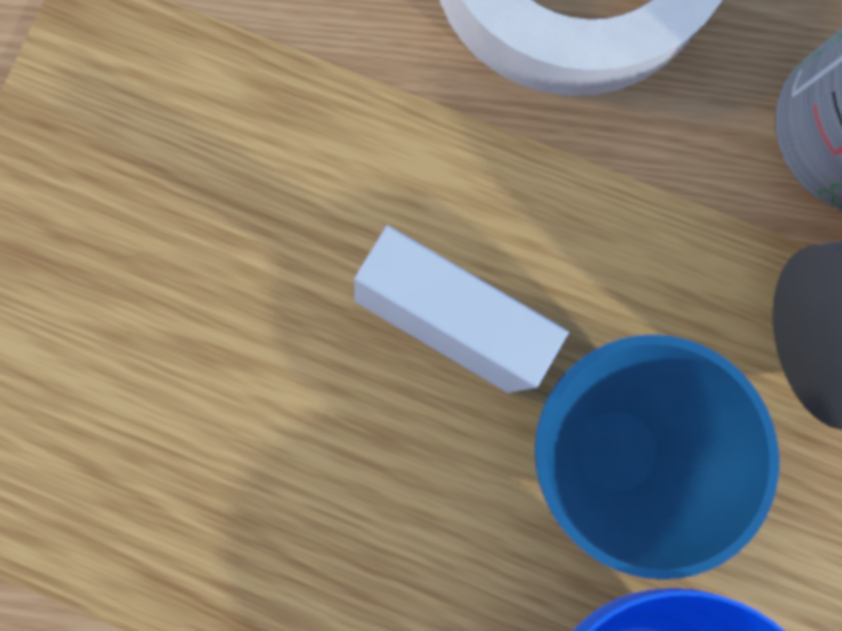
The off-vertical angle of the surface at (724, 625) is 29°.
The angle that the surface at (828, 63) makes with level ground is 90°.
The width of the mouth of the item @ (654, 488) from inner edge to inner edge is 2.9 inches.
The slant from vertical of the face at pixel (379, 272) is 90°.
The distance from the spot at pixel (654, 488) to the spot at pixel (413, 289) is 4.9 inches.
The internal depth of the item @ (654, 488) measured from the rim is 1.6 inches.
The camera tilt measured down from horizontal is 81°.
